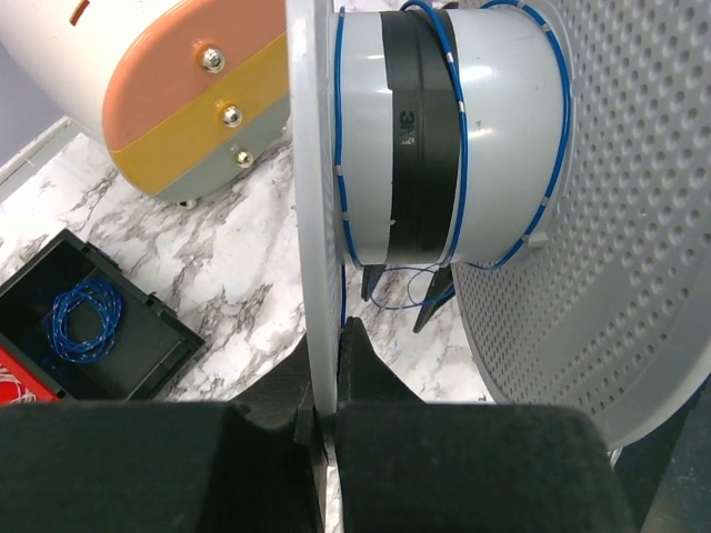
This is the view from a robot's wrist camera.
Depth comparison of pixel (x=156, y=511) and pixel (x=208, y=133): the farther is pixel (x=208, y=133).
Pixel (x=597, y=372) is at a depth of 103 millimeters.
The segment joining pixel (x=441, y=114) and pixel (x=278, y=138) has a length of 515 millimeters.
Pixel (x=560, y=350) is at a depth of 118 millimeters.
Checking pixel (x=577, y=107) against pixel (x=278, y=138), the farther from the camera turns out to be pixel (x=278, y=138).
